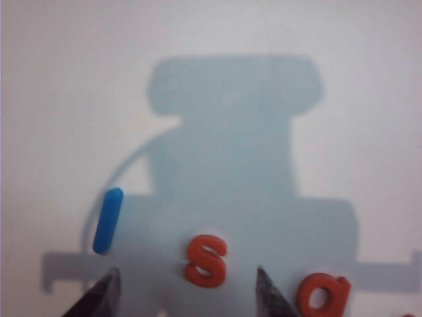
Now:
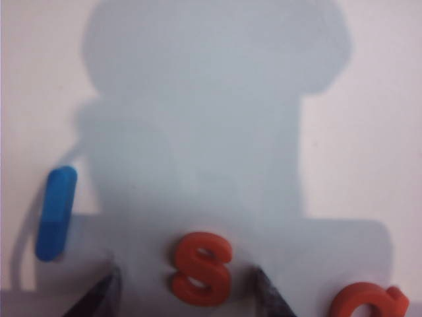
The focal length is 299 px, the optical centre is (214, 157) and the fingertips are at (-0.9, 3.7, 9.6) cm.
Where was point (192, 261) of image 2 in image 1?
[199, 255]
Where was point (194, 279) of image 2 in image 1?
[201, 268]
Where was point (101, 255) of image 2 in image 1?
[136, 251]
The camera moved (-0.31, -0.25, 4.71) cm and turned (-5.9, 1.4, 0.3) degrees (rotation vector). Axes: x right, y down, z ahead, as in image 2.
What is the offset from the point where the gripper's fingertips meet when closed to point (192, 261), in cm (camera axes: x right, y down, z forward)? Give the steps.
In image 1: (199, 255)
Lens distortion: small
With the camera's turn undone = (199, 255) rotated by (5.9, -1.4, -0.3) degrees = (193, 222)
Parallax in y = 222 - 261 = -39 px
Pixels from centre = 222 - 157 = 65 px
Depth = (focal length * move down - pixels from centre * move ahead) / parallax = (299 * (-0.25) - 65 * 4.71) / (-39) = (-74.75 - 306.15) / (-39) = -380.9 / (-39) = 9.8 cm
Right of the camera = (x - centre x) * depth / focal length = (192 - 214) * 9.8 / 299 = -0.7 cm
Down from the camera = (y - centre y) * depth / focal length = (261 - 157) * 9.8 / 299 = 3.4 cm
Offset = (right, down, depth) - fingertips = (-0.7, 3.4, 9.8) - (-0.9, 3.7, 9.6) = (0.2, -0.3, 0.2) cm
Is that point where the fingertips would close? yes
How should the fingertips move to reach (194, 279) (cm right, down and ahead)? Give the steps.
In image 1: (201, 268)
Lens distortion: small
With the camera's turn undone = (201, 268) rotated by (5.9, -1.4, -0.3) degrees = (195, 234)
Parallax in y = 234 - 279 = -45 px
Pixels from centre = 234 - 157 = 77 px
Depth = (focal length * move down - pixels from centre * move ahead) / parallax = (299 * (-0.25) - 77 * 4.71) / (-45) = (-74.75 - 362.67) / (-45) = -437.42 / (-45) = 9.7 cm
Right of the camera = (x - centre x) * depth / focal length = (194 - 214) * 9.7 / 299 = -0.6 cm
Down from the camera = (y - centre y) * depth / focal length = (279 - 157) * 9.7 / 299 = 4.0 cm
Offset = (right, down, depth) - fingertips = (-0.6, 4.0, 9.7) - (-0.9, 3.7, 9.6) = (0.3, 0.3, 0.1) cm
Is that point where the fingertips would close? yes
